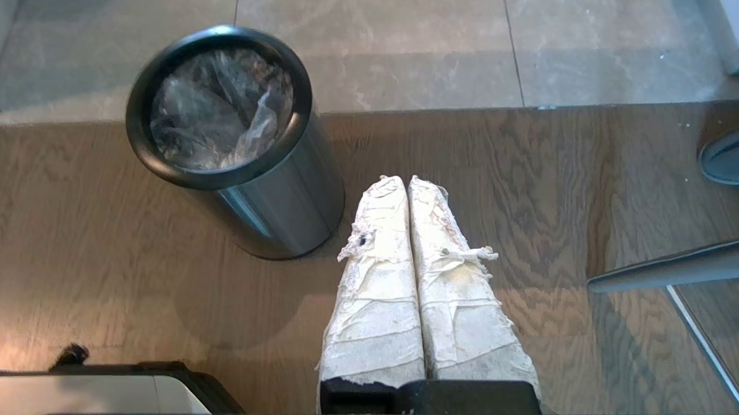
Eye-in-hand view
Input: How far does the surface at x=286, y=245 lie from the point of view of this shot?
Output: around 646 mm
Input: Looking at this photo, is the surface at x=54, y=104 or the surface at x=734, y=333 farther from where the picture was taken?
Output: the surface at x=54, y=104
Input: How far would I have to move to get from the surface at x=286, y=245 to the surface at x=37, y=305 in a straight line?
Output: around 470 mm
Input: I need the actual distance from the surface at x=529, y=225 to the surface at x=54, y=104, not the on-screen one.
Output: around 1012 mm
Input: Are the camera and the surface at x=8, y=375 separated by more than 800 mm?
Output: nope
